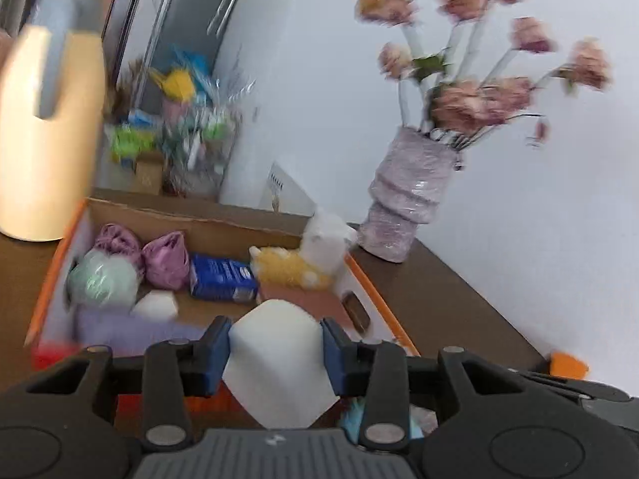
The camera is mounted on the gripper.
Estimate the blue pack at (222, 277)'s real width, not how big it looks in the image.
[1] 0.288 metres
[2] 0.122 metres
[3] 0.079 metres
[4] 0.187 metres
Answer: 3
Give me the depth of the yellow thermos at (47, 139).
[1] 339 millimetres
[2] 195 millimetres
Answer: 1
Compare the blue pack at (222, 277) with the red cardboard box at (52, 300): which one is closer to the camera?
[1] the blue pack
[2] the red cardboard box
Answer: 2
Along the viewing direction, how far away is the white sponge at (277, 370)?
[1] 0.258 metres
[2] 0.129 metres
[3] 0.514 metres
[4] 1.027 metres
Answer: 2
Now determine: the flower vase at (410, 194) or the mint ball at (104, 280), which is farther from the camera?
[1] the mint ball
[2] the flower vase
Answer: 2
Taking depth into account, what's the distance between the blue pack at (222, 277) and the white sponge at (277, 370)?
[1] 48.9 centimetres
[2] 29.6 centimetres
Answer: 2
